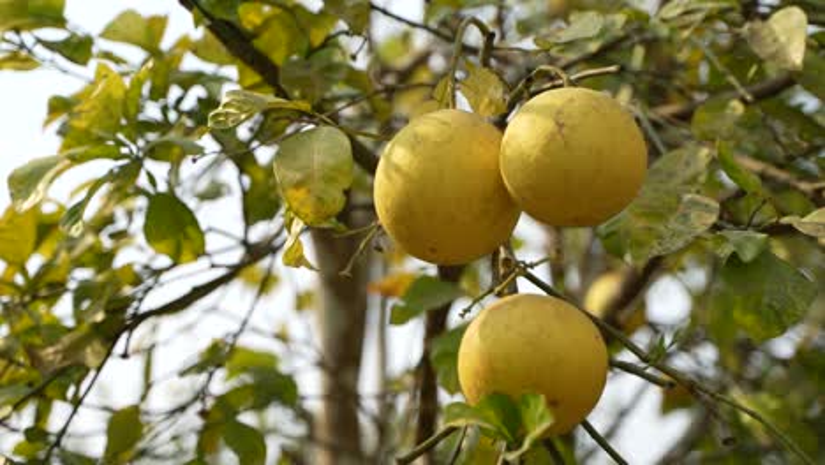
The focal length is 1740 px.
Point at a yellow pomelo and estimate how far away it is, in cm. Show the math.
Location: (445, 189)
Opposite edges: (432, 113), (457, 263)
Size in pixels = √((457 - 432)² + (263 - 113)²) = 152 px
Real size ≈ 11.7 cm
Distance = focal length · real size / size in pixels = 1740 · 11.7 / 152 = 133.9 cm
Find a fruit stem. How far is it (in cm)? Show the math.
Location: (460, 48)
Opposite edges: (448, 106), (482, 22)
Size in pixels = √((482 - 448)² + (106 - 22)²) = 91 px
Real size ≈ 8.0 cm
Distance = focal length · real size / size in pixels = 1740 · 8.0 / 91 = 153.0 cm
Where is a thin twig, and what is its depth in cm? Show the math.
Location: (642, 374)
Opposite edges: (610, 360), (674, 386)
Size in pixels = √((674 - 610)² + (386 - 360)²) = 69 px
Real size ≈ 5.8 cm
Distance = focal length · real size / size in pixels = 1740 · 5.8 / 69 = 146.3 cm
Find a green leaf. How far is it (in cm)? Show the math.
Location: (663, 208)
Opposite edges: (623, 254), (709, 152)
Size in pixels = √((709 - 623)² + (254 - 152)²) = 133 px
Real size ≈ 12.3 cm
Distance = focal length · real size / size in pixels = 1740 · 12.3 / 133 = 160.9 cm
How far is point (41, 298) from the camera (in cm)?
195.9
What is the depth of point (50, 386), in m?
1.866
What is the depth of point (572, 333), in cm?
132.6
